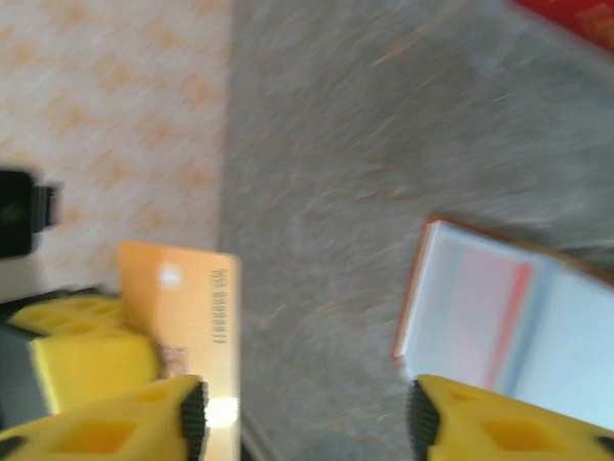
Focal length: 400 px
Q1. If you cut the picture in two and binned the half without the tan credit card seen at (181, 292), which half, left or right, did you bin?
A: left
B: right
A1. B

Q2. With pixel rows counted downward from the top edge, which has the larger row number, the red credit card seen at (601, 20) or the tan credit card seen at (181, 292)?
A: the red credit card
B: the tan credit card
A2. B

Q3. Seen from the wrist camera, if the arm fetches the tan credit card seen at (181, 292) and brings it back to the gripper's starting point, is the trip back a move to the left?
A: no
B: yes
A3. A

